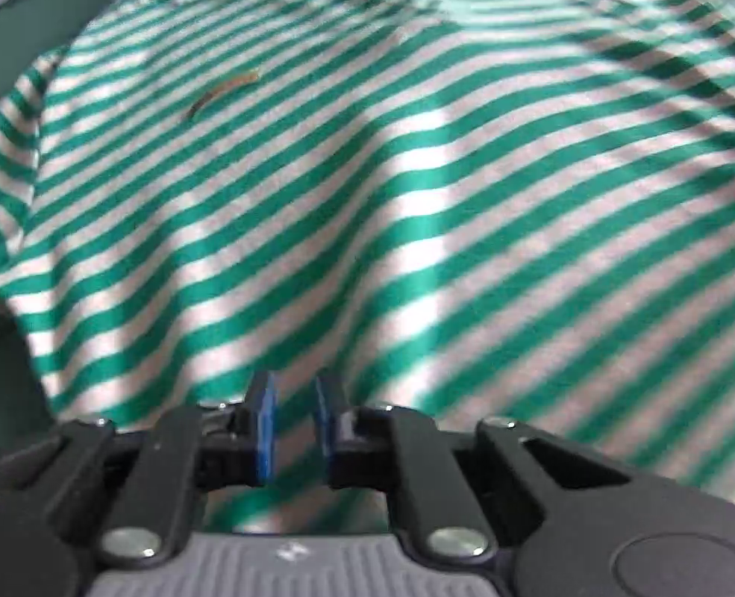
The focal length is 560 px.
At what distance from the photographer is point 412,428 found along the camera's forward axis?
0.325 ft

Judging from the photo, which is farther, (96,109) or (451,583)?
(96,109)

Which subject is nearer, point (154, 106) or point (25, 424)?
point (25, 424)

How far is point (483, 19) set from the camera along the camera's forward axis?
0.297m

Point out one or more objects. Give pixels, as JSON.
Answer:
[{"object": "shirt", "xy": [400, 168]}]

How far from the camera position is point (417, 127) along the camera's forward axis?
0.742 feet

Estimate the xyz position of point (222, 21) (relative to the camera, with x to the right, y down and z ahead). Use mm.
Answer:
(-90, -179, 319)

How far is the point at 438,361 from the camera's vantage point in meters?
0.180

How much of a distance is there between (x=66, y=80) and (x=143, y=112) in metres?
0.075

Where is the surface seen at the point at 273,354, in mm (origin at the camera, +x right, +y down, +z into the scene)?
(-33, 20, 193)

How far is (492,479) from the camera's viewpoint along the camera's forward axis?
8.9 cm

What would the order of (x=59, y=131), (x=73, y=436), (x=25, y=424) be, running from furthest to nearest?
(x=59, y=131) → (x=25, y=424) → (x=73, y=436)

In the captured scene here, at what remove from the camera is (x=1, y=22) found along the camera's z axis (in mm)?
396

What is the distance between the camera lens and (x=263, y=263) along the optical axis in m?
0.213

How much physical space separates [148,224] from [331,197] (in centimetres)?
8.1

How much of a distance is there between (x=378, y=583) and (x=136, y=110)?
28.8 centimetres

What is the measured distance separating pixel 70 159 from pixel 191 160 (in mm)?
78

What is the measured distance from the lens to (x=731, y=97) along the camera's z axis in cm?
24.0
